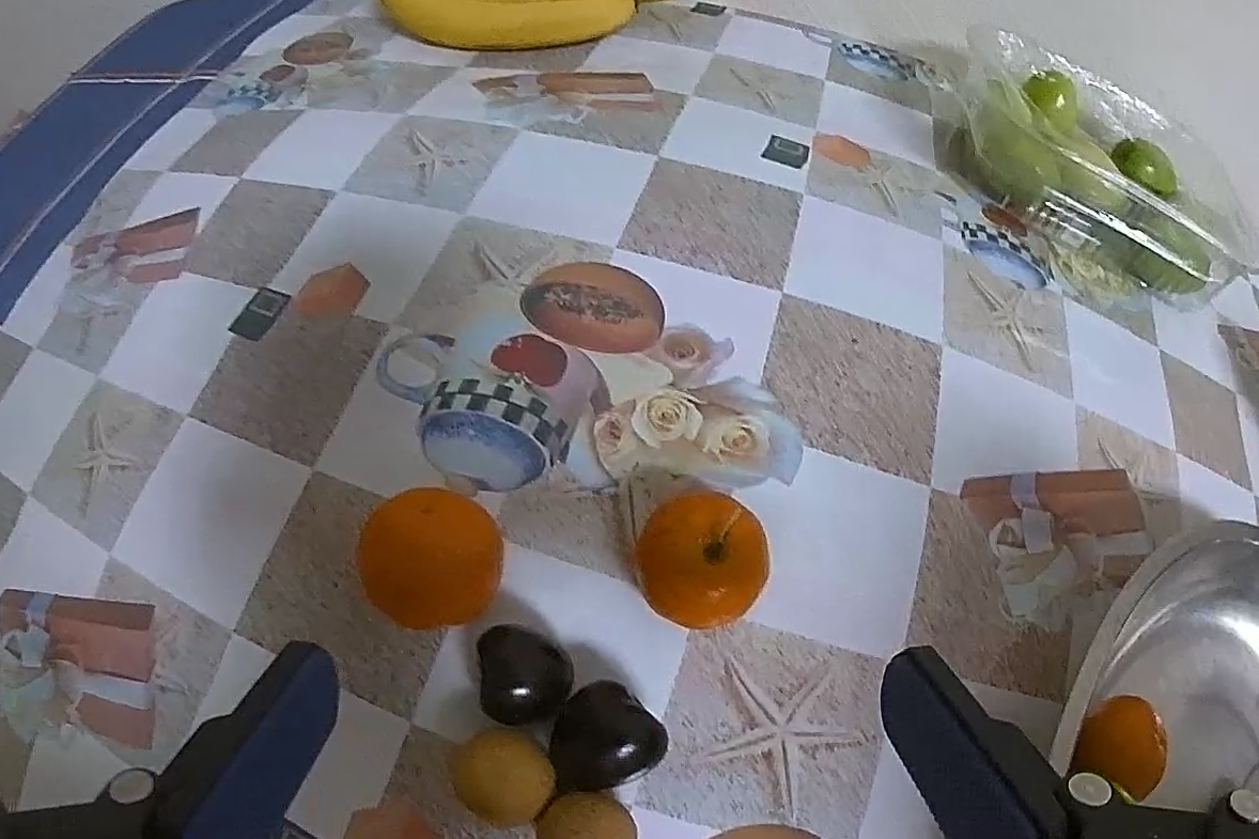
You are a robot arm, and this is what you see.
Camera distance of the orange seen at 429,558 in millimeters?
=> Approximately 162 mm
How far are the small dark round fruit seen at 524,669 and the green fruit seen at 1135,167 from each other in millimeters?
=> Approximately 417 mm
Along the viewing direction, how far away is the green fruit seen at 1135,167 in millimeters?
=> Approximately 265 mm
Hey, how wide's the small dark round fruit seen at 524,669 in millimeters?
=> Approximately 24 mm
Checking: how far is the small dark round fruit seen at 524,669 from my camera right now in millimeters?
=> Approximately 161 mm
